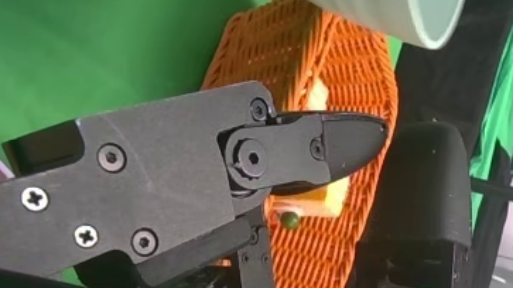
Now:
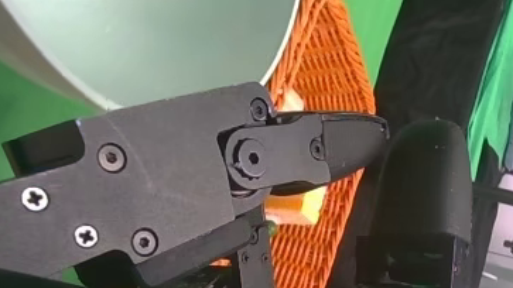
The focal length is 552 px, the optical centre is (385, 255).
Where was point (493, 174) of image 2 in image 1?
[505, 174]
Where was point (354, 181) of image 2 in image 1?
[375, 173]
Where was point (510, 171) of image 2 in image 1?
out of view
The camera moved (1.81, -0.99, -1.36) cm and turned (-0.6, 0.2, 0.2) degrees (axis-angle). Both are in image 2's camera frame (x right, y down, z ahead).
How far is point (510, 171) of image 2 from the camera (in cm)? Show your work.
Match in image 1: out of view, so can't triangulate
Estimated depth ≈ 185.9 cm
